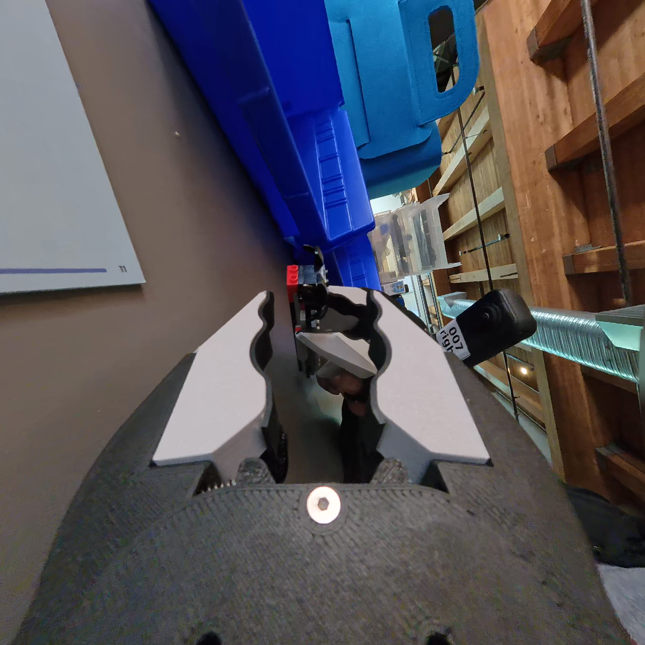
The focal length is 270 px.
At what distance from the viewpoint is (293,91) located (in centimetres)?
40.0

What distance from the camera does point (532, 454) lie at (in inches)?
2.45

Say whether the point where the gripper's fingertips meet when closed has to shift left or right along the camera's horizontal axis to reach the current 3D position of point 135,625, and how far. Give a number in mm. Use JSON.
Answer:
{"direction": "left", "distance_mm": 27}

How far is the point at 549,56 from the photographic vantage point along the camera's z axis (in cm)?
306.1

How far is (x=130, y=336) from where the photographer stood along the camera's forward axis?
96mm

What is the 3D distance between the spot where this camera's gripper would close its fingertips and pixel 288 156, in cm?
12.8

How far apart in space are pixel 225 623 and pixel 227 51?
9.24 inches

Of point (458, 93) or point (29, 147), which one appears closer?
point (29, 147)

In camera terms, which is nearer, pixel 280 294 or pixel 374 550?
pixel 374 550

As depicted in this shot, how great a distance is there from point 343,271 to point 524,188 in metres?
3.913

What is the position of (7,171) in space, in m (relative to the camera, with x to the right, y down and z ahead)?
(-0.081, -0.039, 0.070)

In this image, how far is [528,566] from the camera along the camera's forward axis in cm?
4.3

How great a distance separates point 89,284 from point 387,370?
0.097 meters

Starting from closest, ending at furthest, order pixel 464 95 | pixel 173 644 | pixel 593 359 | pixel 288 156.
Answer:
pixel 173 644
pixel 288 156
pixel 464 95
pixel 593 359

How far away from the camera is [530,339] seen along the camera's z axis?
9.957 feet

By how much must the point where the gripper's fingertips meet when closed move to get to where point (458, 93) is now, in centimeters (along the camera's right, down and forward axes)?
(22.5, -36.2, 29.6)

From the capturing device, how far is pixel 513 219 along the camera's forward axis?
344.0 centimetres

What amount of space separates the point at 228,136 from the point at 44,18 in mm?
129

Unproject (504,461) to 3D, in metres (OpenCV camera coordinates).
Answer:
(0.041, 0.031, 0.061)

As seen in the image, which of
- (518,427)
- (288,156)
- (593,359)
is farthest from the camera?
(593,359)

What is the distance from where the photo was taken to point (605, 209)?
2.901 metres

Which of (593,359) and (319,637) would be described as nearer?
(319,637)

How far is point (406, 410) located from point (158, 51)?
221 millimetres

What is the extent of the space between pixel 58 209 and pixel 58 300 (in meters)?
0.028

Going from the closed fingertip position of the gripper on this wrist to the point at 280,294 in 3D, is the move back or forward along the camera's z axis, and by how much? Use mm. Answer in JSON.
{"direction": "forward", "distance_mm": 113}

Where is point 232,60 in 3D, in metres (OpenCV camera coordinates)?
(-0.053, -0.154, 0.160)

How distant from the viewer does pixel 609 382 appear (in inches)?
115.58
